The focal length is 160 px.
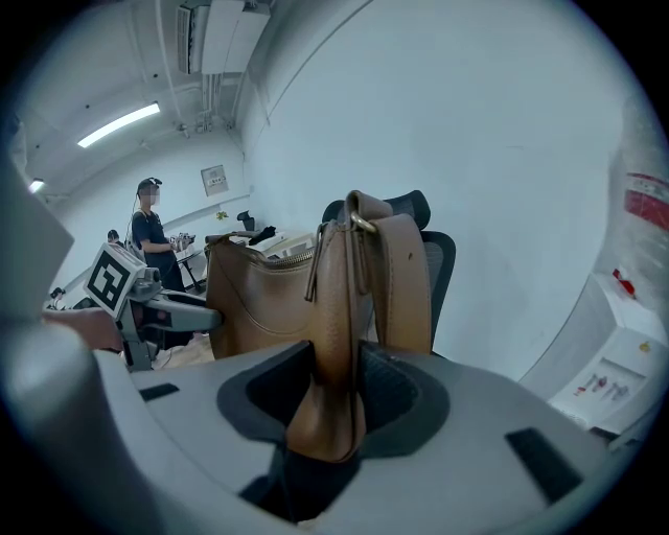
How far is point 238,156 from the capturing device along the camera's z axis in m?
2.45

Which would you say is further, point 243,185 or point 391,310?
point 243,185

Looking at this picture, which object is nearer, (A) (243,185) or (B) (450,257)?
(B) (450,257)

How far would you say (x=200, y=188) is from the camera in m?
2.24

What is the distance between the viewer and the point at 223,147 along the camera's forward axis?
222.6 cm

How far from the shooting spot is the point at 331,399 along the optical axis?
8.9 centimetres

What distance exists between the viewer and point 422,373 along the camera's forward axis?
5.6 cm

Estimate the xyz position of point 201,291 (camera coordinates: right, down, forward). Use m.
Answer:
(-2.500, 0.476, 2.407)

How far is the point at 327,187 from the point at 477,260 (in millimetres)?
970

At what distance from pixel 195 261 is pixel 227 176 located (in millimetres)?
1758

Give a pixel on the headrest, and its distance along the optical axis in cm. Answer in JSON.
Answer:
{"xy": [411, 207], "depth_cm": 43.2}

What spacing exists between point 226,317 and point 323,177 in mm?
1093

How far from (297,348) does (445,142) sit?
734mm

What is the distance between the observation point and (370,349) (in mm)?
85

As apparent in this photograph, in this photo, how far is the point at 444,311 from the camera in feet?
2.26

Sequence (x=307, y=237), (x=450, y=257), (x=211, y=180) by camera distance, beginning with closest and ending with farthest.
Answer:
(x=450, y=257) → (x=307, y=237) → (x=211, y=180)

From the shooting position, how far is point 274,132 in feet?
4.27

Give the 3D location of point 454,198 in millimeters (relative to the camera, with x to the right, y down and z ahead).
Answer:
(452, -257, 488)
